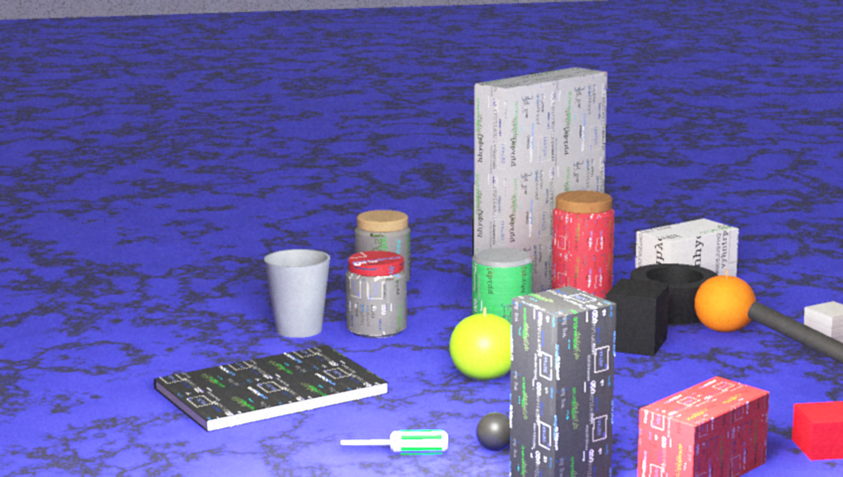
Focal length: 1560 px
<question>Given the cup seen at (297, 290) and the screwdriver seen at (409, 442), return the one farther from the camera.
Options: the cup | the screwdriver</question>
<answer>the cup</answer>
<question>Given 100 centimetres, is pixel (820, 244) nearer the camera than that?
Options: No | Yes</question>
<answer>No</answer>
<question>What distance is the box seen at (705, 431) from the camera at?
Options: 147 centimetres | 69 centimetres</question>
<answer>147 centimetres</answer>
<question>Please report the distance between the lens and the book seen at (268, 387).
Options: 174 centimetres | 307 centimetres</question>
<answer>174 centimetres</answer>
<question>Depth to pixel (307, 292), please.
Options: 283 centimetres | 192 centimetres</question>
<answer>192 centimetres</answer>
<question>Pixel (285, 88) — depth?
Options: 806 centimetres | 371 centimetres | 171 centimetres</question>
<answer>371 centimetres</answer>
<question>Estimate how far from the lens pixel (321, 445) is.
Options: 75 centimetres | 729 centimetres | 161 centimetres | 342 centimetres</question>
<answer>161 centimetres</answer>
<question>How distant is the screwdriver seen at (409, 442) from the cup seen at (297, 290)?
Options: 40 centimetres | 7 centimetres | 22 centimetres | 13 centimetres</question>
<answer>40 centimetres</answer>
